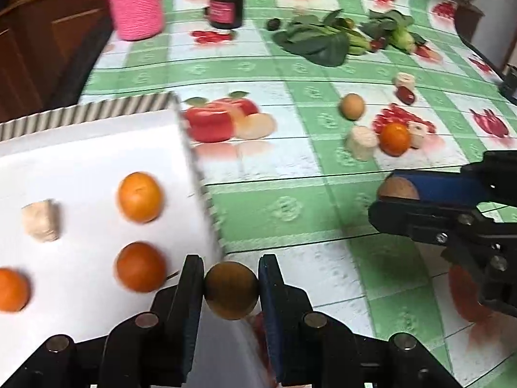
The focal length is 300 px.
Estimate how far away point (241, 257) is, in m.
0.196
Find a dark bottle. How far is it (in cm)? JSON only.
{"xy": [226, 3], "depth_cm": 38.1}
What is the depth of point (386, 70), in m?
0.356
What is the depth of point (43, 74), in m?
1.144
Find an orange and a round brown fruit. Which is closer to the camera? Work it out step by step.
Orange: at (140, 198), depth ≈ 18.8 cm
Round brown fruit: at (229, 283), depth ≈ 11.0 cm
Depths: 11.0 < 18.8
Answer: round brown fruit
